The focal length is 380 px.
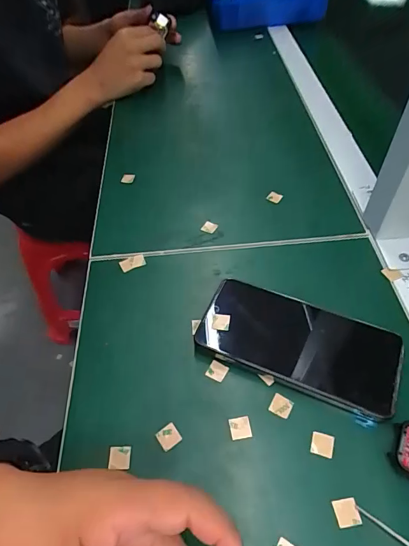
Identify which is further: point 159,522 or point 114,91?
point 114,91

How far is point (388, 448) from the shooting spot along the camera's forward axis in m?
0.267

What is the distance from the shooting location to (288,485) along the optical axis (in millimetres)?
261

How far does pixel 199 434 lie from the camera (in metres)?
0.284

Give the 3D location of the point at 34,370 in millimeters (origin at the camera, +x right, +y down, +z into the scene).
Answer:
(-498, 287, 1101)

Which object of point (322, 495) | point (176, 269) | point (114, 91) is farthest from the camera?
point (114, 91)

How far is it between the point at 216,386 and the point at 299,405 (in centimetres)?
6.6

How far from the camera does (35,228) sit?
790mm

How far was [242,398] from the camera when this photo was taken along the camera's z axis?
30.0cm

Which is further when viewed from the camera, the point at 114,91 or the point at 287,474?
the point at 114,91

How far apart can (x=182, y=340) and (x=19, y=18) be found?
64.1 cm

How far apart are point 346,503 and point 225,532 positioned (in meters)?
0.105

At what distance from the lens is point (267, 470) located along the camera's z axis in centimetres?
26.7

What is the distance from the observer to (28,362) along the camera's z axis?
1108 mm

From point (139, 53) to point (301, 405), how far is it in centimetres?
55.7

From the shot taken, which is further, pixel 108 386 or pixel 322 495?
pixel 108 386

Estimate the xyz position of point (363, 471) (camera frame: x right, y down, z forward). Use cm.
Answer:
(11.1, 13.8, 26.2)

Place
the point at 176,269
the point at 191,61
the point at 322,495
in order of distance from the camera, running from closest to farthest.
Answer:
the point at 322,495 < the point at 176,269 < the point at 191,61

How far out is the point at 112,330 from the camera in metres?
0.347

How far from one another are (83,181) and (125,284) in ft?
1.189

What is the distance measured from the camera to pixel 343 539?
24.0cm

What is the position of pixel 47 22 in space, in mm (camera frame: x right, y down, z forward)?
(-285, -456, 683)

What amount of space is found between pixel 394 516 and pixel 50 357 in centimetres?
104.9
